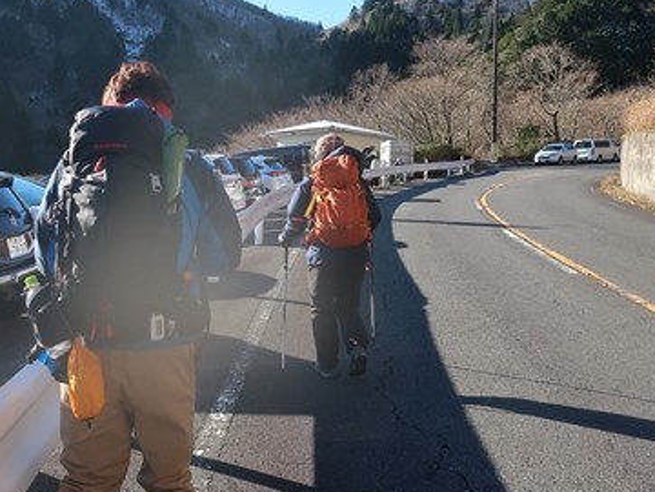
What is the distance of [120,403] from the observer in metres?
2.66

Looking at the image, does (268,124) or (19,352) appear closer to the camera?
(19,352)

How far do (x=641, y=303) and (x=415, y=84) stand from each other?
5684 centimetres

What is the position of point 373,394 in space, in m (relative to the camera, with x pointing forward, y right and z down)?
(5.31, 0.31, 1.01)

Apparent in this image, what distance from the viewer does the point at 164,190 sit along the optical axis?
2.60 meters

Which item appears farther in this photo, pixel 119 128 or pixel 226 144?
pixel 226 144

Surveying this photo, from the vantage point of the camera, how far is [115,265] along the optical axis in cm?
252

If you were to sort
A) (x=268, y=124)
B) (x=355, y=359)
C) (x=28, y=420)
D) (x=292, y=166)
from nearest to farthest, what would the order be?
(x=28, y=420), (x=355, y=359), (x=292, y=166), (x=268, y=124)

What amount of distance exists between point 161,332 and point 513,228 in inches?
553

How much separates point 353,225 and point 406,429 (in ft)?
5.42

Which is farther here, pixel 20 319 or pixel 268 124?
pixel 268 124

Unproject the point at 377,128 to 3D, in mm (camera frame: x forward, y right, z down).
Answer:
(62818, 4025, -9618)

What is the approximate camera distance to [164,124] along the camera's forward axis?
105 inches

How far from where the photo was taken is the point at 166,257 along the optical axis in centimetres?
262

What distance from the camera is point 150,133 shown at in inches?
102

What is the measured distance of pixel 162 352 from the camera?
2.64 meters

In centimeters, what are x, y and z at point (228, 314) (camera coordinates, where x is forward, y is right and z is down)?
(785, -103, 70)

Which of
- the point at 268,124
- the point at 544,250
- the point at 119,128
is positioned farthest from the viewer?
the point at 268,124

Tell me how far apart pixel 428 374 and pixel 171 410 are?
339cm

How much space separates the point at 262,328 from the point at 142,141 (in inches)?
190

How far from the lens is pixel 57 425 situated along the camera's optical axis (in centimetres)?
359

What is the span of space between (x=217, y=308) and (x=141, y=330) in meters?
5.57

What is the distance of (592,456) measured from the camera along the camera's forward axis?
4259 millimetres
